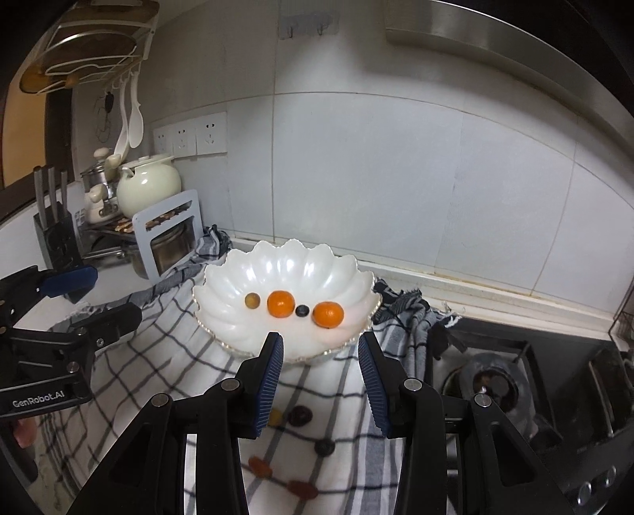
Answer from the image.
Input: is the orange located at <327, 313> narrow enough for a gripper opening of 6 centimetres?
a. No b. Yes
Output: b
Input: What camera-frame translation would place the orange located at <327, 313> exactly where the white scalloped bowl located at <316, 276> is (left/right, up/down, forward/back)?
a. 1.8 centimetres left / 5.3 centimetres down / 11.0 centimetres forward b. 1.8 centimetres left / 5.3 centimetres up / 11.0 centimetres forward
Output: b
